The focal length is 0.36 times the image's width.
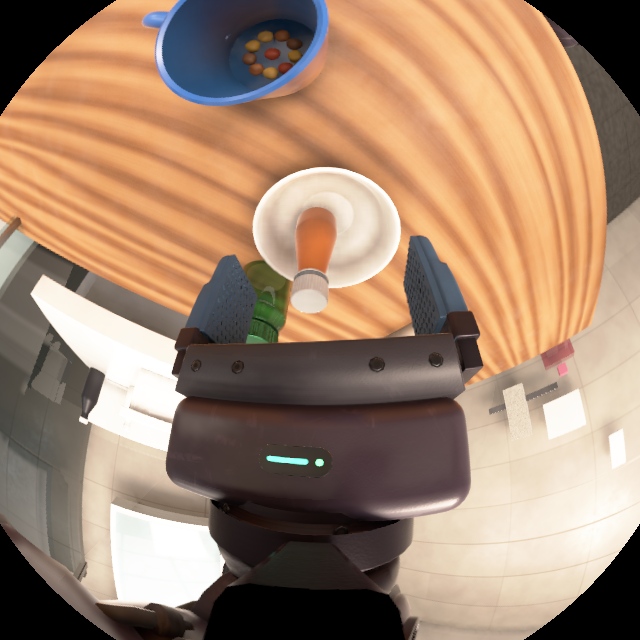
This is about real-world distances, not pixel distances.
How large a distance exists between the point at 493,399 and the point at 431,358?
173.6cm

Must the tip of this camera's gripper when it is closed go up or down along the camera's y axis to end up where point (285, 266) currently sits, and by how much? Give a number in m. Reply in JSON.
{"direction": "up", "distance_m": 0.019}

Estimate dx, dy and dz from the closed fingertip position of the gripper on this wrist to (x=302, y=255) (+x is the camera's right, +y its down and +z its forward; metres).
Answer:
(-0.014, -0.016, 0.029)

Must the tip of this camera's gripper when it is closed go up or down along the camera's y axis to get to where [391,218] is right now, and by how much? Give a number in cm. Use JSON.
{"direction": "up", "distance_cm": 4.7}

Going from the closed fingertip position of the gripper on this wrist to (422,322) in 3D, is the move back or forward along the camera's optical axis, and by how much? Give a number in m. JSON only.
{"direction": "back", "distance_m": 0.031}

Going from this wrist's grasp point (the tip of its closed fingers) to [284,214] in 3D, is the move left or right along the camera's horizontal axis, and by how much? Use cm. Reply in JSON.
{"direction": "left", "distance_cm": 3.3}

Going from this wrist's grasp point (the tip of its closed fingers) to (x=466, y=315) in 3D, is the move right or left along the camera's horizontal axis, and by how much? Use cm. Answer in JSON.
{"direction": "right", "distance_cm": 5.2}

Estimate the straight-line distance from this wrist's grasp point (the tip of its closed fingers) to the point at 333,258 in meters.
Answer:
0.10

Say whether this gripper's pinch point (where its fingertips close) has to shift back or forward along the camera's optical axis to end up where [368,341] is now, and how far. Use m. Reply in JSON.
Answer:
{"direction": "back", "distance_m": 0.061}

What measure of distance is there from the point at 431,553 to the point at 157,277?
220.9cm

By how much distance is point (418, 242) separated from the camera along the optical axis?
10.1 centimetres

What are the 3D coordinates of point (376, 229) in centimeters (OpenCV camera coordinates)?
(5.0, -8.0, 18.8)

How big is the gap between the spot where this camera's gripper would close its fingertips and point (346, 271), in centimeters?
9.1

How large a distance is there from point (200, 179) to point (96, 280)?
468 mm

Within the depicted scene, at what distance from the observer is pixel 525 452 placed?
846 millimetres

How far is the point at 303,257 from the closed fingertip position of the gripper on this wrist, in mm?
34

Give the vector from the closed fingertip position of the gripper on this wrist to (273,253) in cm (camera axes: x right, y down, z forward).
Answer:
(-4.3, -2.9, 6.6)

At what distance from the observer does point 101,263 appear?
0.24m

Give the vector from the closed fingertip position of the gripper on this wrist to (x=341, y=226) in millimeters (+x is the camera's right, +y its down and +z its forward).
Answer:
(18, -57, 73)

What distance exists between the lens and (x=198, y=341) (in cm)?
9.0
